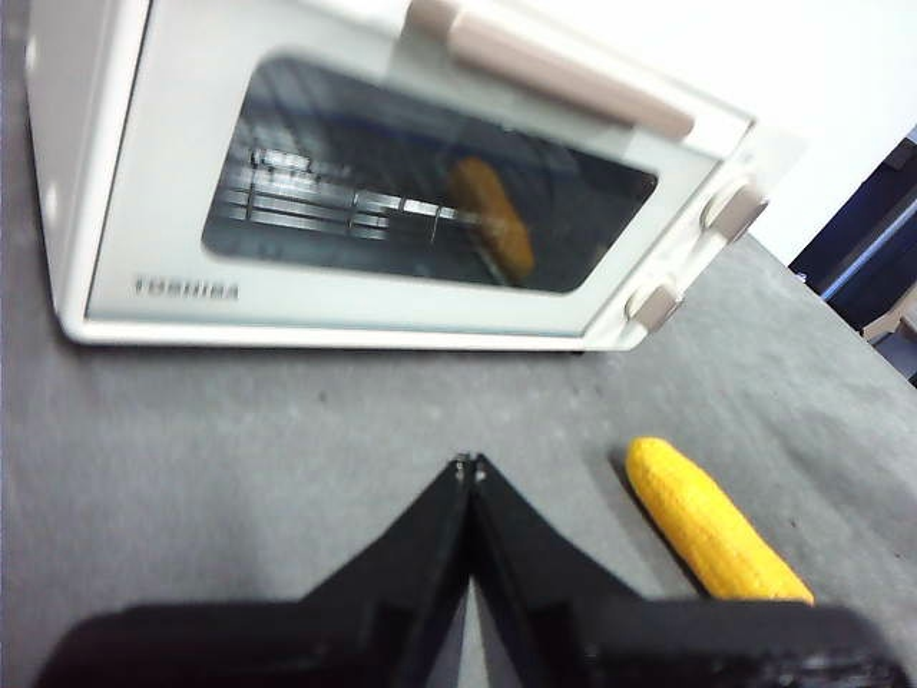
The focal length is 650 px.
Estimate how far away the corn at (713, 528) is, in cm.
37.5
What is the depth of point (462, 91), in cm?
25.0
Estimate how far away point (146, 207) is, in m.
0.23
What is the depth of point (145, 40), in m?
0.19
